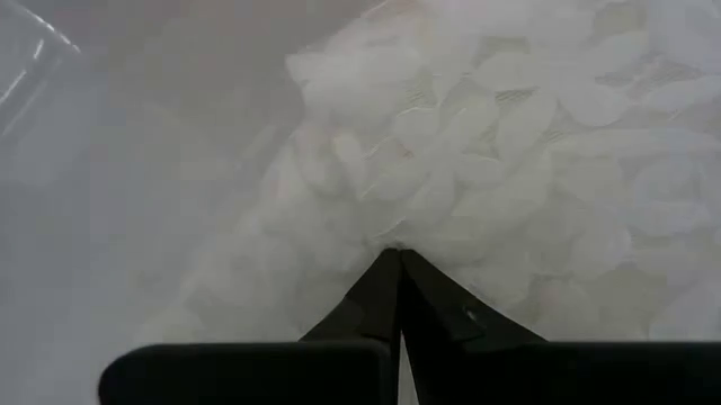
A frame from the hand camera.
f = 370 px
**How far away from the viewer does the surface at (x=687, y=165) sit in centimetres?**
9.9 cm

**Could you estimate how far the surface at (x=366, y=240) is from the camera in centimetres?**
11.0 cm

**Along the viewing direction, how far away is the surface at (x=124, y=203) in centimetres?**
11.9 cm

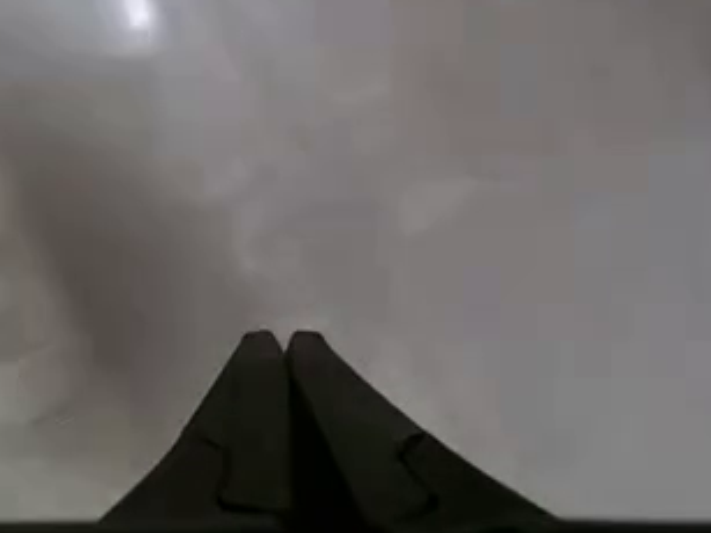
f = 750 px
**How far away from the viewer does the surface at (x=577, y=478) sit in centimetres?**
14.9 cm

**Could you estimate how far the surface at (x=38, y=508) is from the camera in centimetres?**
11.0 cm

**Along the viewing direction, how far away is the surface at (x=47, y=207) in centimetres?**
10.4 cm

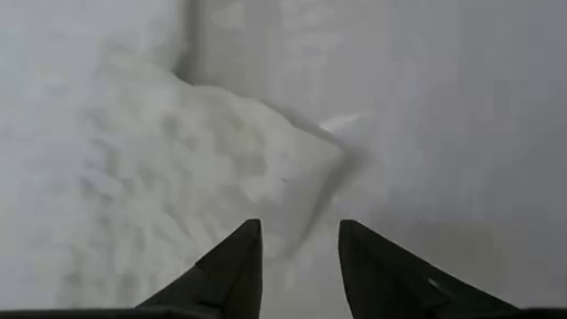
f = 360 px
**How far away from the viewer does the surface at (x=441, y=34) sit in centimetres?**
14.3 cm

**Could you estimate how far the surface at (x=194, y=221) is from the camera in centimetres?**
19.2 cm

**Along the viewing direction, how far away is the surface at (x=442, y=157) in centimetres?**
14.1 cm

